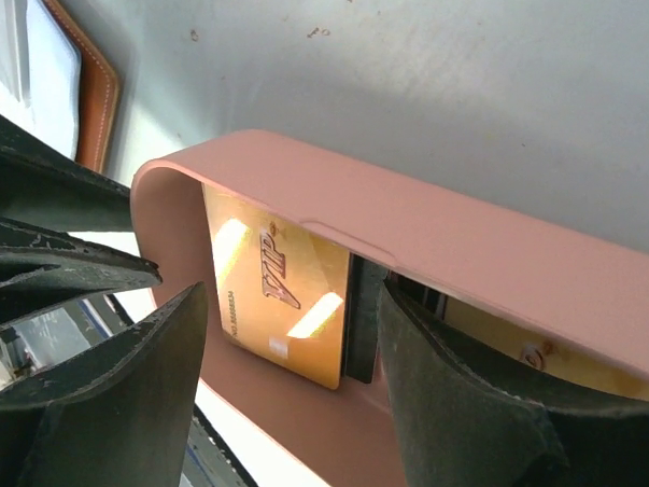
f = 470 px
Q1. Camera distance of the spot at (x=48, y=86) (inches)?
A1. 9.1 in from the camera.

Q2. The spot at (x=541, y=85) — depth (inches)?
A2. About 4.0 in from the camera.

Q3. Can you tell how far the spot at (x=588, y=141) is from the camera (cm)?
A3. It's about 10.2 cm away.

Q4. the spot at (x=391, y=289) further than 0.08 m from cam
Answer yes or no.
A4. yes

